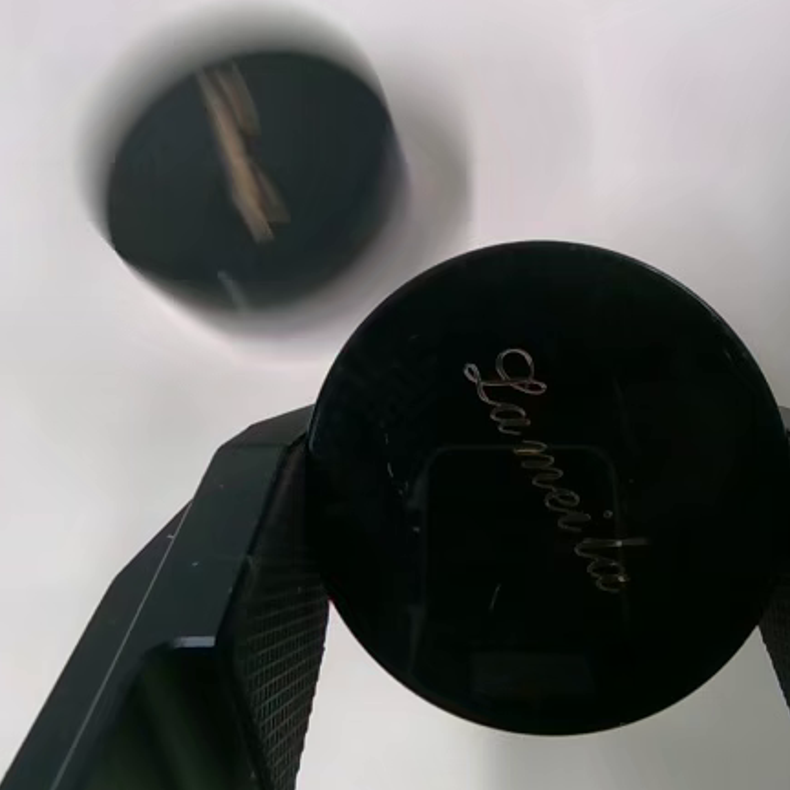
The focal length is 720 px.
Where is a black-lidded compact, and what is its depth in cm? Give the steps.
Pixel: (549, 478)
Edges: (309, 503), (788, 471)
Apparent size = √((788 - 309)² + (503 - 471)²) = 480 px
Physical size ≈ 5.0 cm
Distance from the camera = focal length × physical size / apparent size = 720 × 5.0 / 480 = 7.5 cm
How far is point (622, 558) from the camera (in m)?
0.075
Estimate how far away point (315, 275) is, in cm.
11.7
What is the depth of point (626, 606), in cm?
7.5
